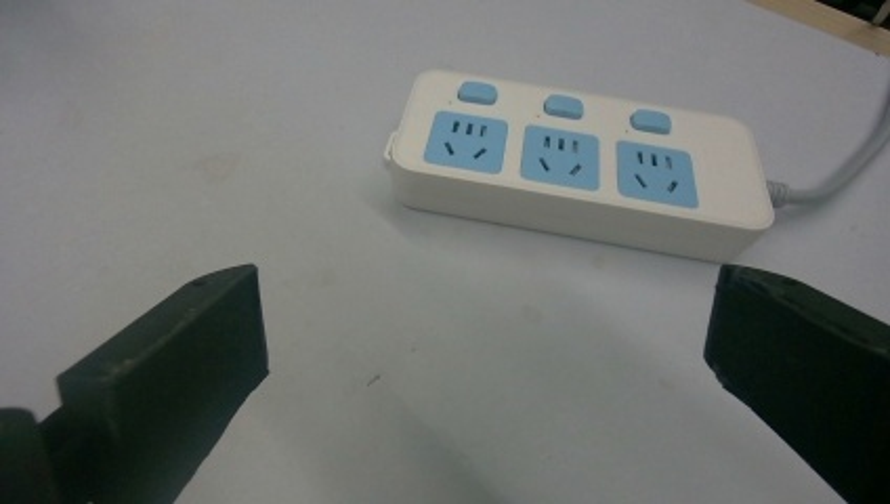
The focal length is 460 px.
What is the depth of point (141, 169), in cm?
22.6
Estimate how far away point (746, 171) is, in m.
0.205
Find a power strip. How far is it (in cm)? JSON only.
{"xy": [582, 164], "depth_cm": 20.2}
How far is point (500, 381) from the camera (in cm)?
17.7
